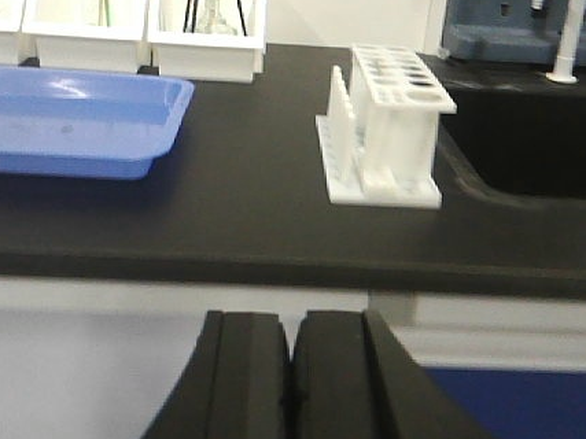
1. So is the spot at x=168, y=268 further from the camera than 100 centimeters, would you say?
Nope.
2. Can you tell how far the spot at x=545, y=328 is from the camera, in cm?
55.4 centimeters from the camera.
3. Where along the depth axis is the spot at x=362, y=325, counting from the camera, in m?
Roughly 0.117 meters from the viewpoint.
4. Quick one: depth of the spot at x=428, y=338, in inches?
The depth is 22.1 inches.
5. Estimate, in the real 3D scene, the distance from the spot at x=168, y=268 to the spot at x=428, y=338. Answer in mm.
I get 218 millimeters.
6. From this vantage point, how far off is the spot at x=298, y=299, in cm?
It's about 52.4 centimeters away.
